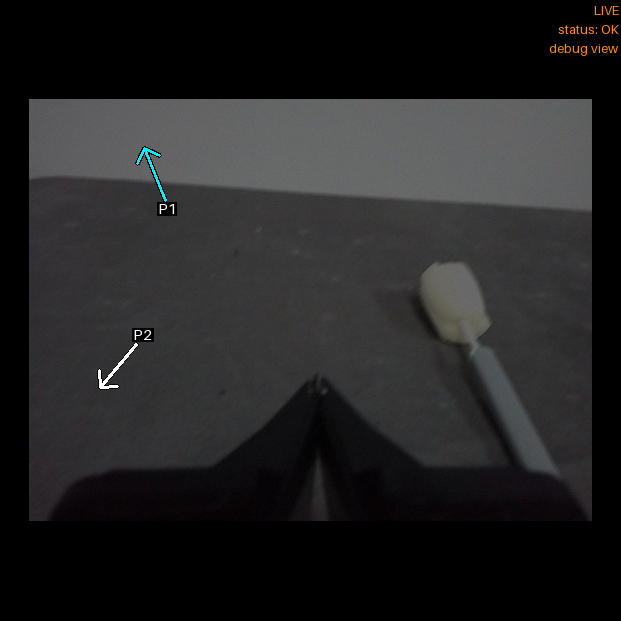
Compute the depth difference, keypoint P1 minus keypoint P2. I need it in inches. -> 14
